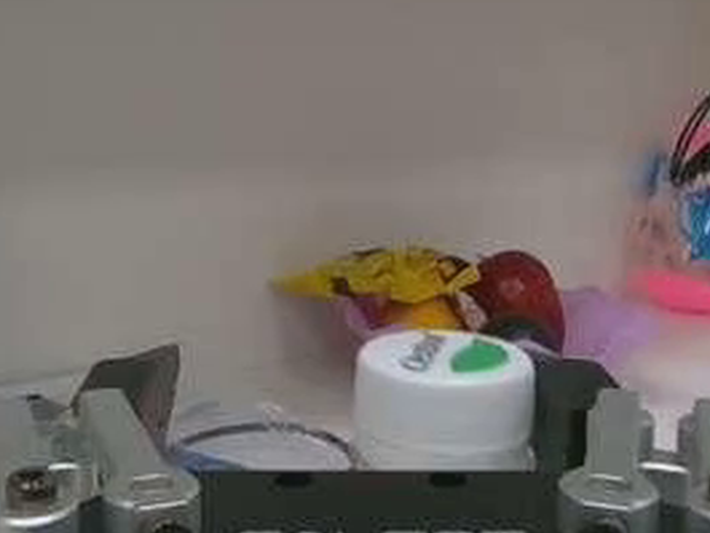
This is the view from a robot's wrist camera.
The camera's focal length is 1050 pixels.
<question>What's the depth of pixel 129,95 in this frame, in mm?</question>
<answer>652 millimeters</answer>
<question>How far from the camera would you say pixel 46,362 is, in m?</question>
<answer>0.656 meters</answer>
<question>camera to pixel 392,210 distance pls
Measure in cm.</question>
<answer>81.5 centimeters</answer>
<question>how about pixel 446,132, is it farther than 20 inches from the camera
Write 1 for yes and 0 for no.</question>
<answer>1</answer>
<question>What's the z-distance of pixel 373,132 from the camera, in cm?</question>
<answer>78.6 centimeters</answer>
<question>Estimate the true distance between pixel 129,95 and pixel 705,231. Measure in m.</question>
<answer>0.541 meters</answer>
